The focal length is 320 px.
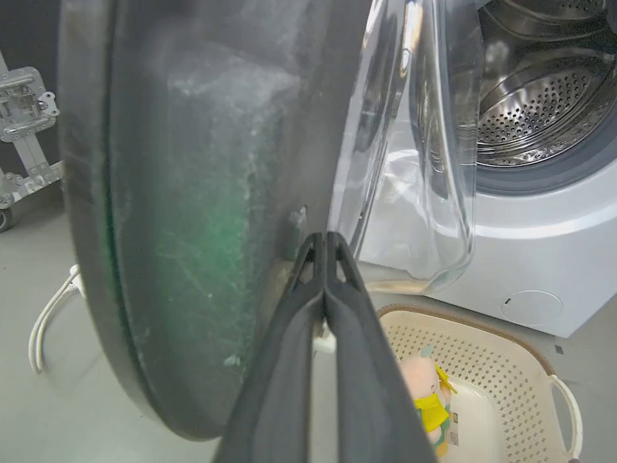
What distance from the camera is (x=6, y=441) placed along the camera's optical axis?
492 millimetres

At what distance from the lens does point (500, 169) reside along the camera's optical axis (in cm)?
52.7

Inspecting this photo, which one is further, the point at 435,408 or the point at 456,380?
the point at 456,380

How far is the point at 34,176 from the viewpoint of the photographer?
74.4cm

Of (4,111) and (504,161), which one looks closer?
(504,161)

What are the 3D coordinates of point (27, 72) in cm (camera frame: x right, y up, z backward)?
(-58.3, 33.0, -65.5)

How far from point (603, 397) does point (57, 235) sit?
1323 mm

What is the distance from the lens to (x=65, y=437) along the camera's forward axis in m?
0.503

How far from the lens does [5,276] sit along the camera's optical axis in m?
0.741

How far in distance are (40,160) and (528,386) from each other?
1092mm

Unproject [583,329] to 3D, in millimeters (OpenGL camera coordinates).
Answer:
(654, -236, -688)

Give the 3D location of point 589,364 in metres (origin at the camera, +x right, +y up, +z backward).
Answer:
(0.609, -0.292, -0.622)

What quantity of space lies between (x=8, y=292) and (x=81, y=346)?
0.252 meters

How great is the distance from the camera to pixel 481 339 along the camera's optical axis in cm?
51.7

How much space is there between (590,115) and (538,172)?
114 millimetres

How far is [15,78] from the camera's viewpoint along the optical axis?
25.15 inches

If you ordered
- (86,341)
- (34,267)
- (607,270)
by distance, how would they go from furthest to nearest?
(34,267), (86,341), (607,270)

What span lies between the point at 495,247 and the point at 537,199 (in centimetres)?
11.2

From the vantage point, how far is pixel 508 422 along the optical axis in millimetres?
503

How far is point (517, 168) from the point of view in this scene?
1.694 feet

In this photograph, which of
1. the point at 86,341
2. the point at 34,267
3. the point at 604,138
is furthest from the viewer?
the point at 34,267

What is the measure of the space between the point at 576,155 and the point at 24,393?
0.999 m
